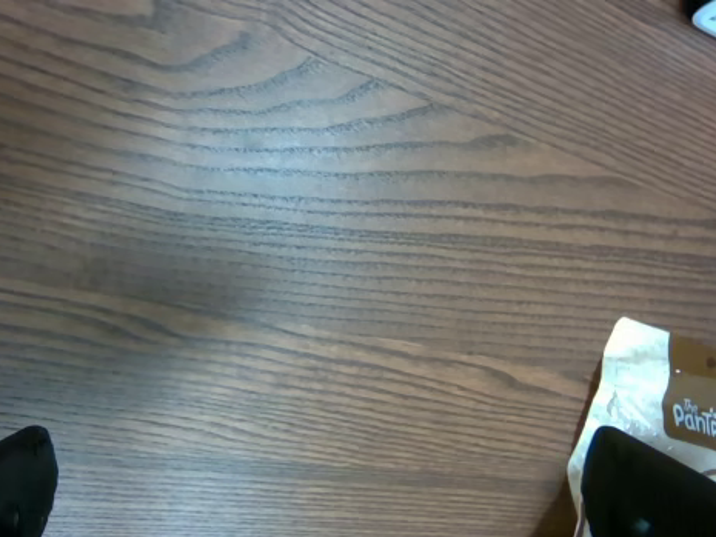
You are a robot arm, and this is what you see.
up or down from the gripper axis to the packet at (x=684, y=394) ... down
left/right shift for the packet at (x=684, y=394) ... right by 24.0 centimetres
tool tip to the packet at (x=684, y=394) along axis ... 18.2 centimetres
